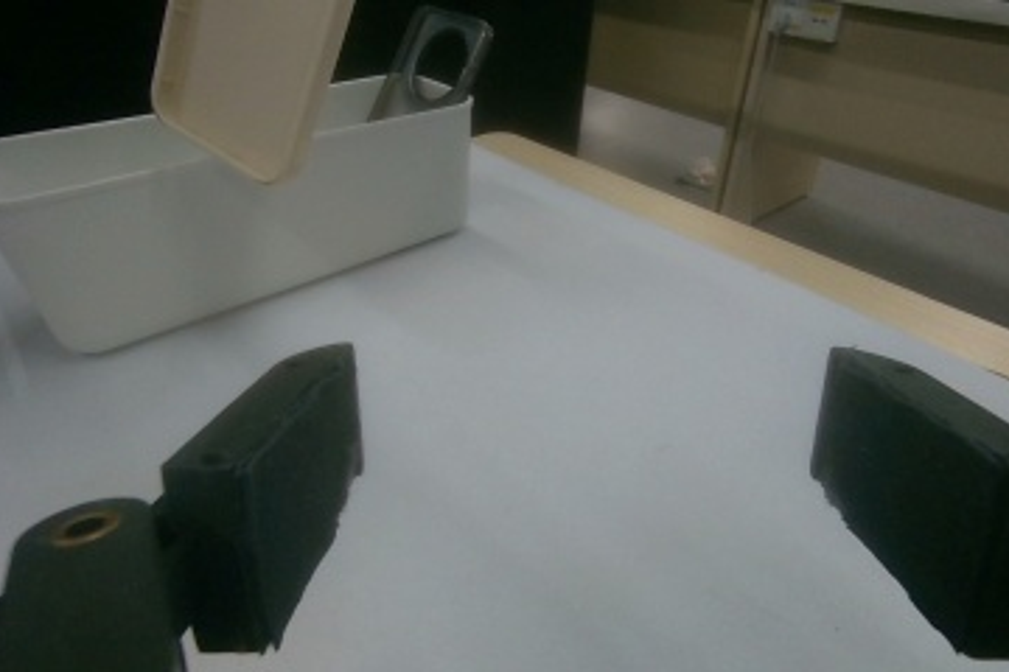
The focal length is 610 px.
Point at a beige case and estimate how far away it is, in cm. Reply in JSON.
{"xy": [250, 49], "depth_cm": 26.9}
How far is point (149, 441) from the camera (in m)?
0.280
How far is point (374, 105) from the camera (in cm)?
45.5
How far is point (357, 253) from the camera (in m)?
0.399
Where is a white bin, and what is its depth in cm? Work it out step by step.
Position in the image: (141, 236)
Edge pixels: (5, 252), (467, 178)
Apparent span = sqrt((467 - 5)**2 + (252 - 178)**2) = 468 px
Actual span ~ 25.6 cm
Depth = focal length * actual span / apparent span = 610 * 25.6 / 468 = 33.4 cm
